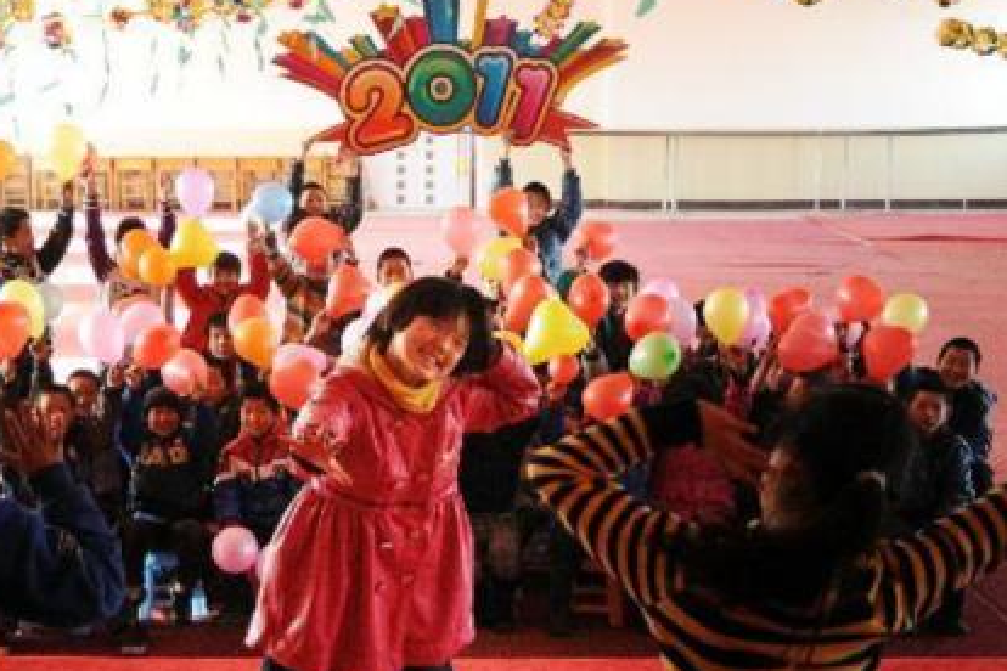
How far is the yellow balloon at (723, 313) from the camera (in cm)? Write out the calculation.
Edges: (726, 286), (726, 347)
Physical span ~ 21.1 cm
Span in pixels = 347 - 286 = 61 px
Focal length ~ 1680 px
Depth = focal length * physical span / span in pixels = 1680 * 21.1 / 61 = 581.1 cm
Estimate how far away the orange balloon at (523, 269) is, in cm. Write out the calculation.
Edges: (511, 251), (511, 287)
Physical span ~ 13.1 cm
Span in pixels = 287 - 251 = 36 px
Depth = focal length * physical span / span in pixels = 1680 * 13.1 / 36 = 611.3 cm
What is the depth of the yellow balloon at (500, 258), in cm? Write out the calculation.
Edges: (511, 237), (485, 280)
Physical span ~ 19.3 cm
Span in pixels = sqrt((511 - 485)**2 + (280 - 237)**2) = 50 px
Depth = focal length * physical span / span in pixels = 1680 * 19.3 / 50 = 648.5 cm
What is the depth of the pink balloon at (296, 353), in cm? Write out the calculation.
Edges: (273, 355), (329, 359)
Physical span ~ 16.7 cm
Span in pixels = sqrt((329 - 273)**2 + (359 - 355)**2) = 56 px
Depth = focal length * physical span / span in pixels = 1680 * 16.7 / 56 = 501.0 cm
